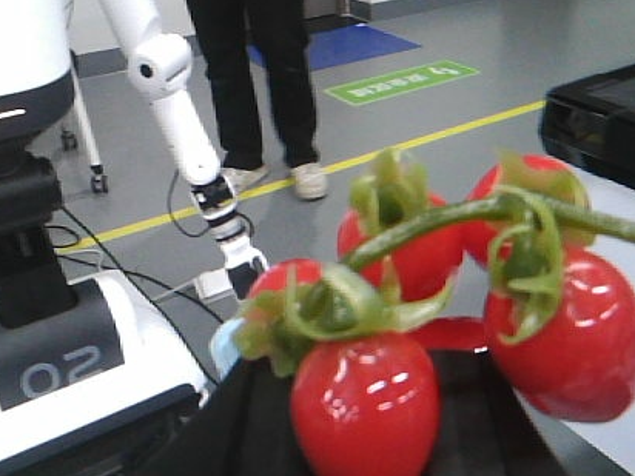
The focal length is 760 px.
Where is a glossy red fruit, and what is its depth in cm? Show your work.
Location: (364, 395)
Opposite edges: (298, 438), (435, 438)
Apparent size = 435 - 298 = 137 px
True size ≈ 1.6 cm
Depth = focal length × true size / apparent size = 760 × 1.6 / 137 = 8.9 cm
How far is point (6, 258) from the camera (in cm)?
140.2
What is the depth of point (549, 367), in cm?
9.8
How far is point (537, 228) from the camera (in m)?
0.10
